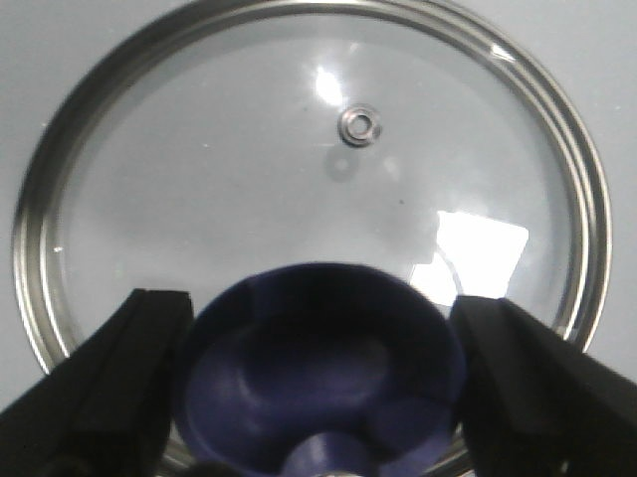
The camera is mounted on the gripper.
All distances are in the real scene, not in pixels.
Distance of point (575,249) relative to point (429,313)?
The distance is about 6.7 cm.
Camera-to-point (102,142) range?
Approximately 14.1 cm.
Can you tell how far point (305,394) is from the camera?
Somewhere near 10.4 cm.
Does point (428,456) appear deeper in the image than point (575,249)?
no
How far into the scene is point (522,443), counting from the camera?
Estimated at 8.3 cm.
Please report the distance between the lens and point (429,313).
About 11.5 cm.
